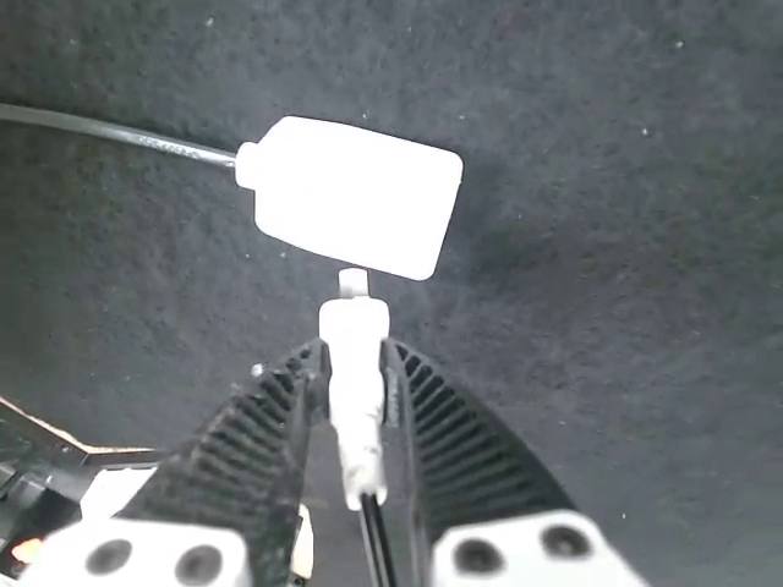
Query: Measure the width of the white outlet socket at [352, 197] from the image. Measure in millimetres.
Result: 34
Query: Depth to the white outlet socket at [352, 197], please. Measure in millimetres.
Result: 136
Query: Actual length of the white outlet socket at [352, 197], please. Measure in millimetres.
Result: 56
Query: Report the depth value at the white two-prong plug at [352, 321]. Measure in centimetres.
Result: 13.2
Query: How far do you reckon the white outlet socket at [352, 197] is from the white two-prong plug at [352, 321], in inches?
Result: 1.2
